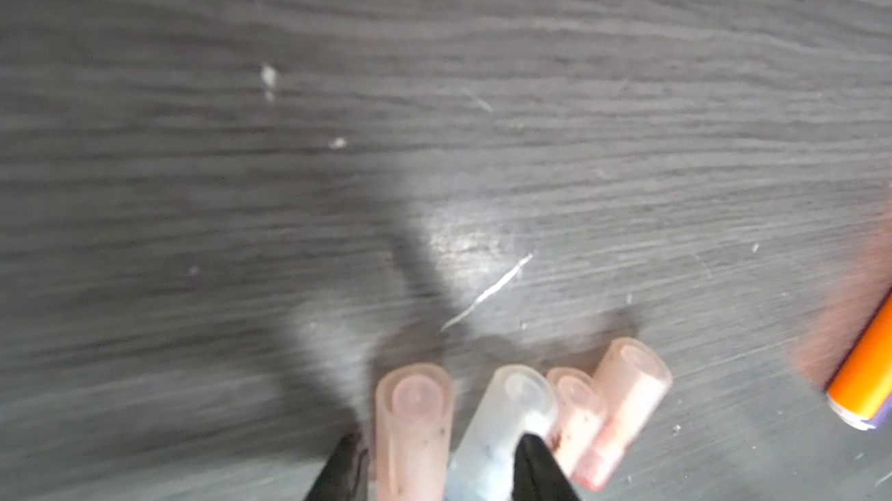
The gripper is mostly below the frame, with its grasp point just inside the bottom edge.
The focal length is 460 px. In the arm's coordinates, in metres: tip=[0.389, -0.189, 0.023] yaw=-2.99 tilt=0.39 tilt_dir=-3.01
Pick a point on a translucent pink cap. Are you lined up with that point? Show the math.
Translucent pink cap: pixel (414, 393)
Going straight down, the gripper lands at: (433, 467)
Gap right in the picture ≈ -0.003 m
Gap up in the picture ≈ 0.016 m
Picture right, in the arm's axes = (cos(yaw), sin(yaw)) = (cos(-2.99), sin(-2.99)) = (-0.989, -0.151)
Picture up, in the arm's axes = (-sin(yaw), cos(yaw)) = (0.151, -0.989)
Move = gap right × picture right + gap up × picture up = -0.003 × (-0.989, -0.151) + 0.016 × (0.151, -0.989) = (0.005, -0.015) m
Target = tip + move = (0.389, -0.189) + (0.005, -0.015) = (0.394, -0.204) m
Distance to move = √(0.005² + (-0.015)²) = 0.016 m
Lined up (within 0.02 m)? 0.016 < 0.02, so yes
